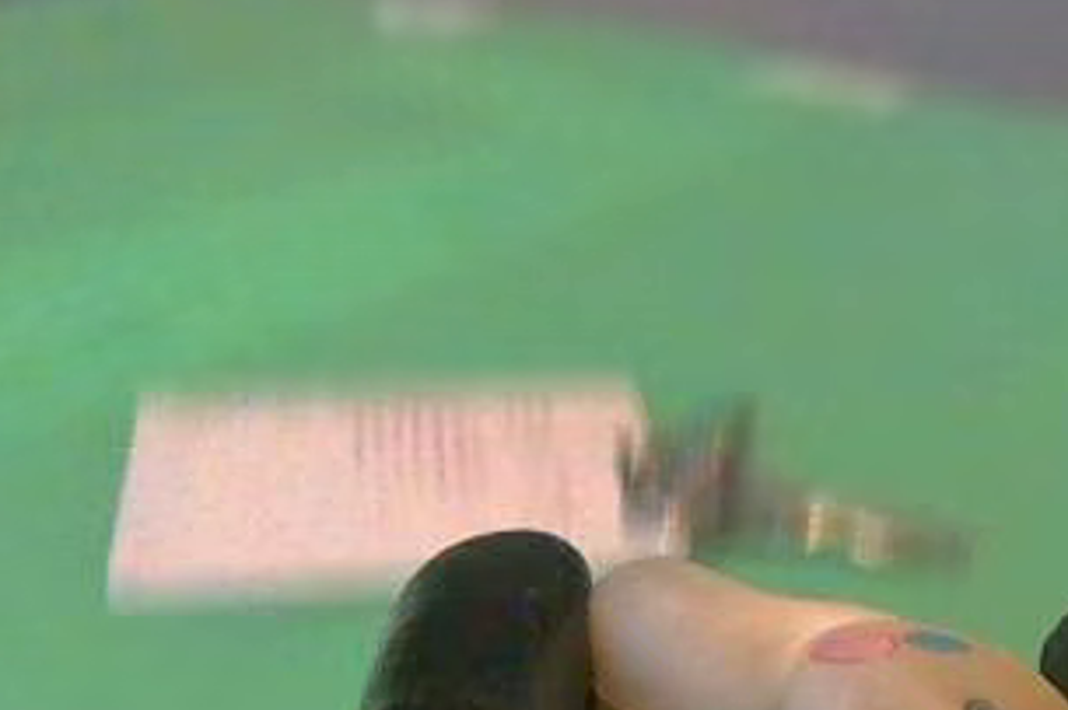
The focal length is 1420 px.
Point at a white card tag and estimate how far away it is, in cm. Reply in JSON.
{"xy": [299, 491], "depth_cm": 20.8}
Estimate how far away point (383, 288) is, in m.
0.272
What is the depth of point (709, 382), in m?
0.246
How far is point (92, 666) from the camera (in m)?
0.172
